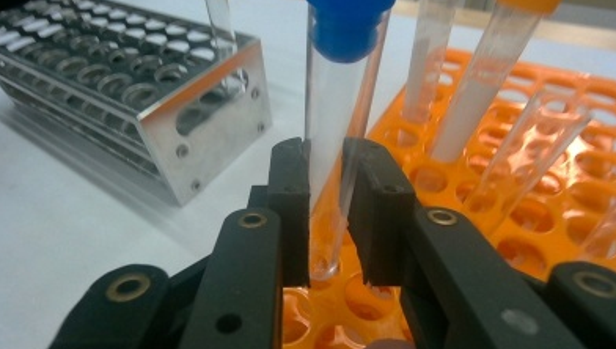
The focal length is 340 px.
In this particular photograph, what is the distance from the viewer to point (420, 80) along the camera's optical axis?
0.18 meters

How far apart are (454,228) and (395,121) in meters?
0.13

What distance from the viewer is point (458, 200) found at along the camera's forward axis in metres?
0.16

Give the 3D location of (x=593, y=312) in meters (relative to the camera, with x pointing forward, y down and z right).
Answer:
(0.052, 0.021, 0.043)

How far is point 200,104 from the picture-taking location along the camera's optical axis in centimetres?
21.6

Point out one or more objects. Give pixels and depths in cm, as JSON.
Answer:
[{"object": "blue cap", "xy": [349, 16], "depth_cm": 4.7}, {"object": "orange rack", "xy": [566, 211], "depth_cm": 14.8}]

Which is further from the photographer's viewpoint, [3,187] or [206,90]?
[3,187]

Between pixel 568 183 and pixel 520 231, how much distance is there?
0.04 metres

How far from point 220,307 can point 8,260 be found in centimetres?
23.0

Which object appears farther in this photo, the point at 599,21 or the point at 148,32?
the point at 599,21

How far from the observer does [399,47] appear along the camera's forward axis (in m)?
0.35

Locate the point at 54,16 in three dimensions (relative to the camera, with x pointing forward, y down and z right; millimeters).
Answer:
(275, -131, -210)

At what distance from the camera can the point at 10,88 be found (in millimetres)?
292

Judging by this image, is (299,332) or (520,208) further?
(520,208)

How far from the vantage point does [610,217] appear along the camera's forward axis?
0.473 ft

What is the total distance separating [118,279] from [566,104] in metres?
0.24

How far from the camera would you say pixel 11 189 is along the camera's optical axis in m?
0.24

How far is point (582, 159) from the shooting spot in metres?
0.17
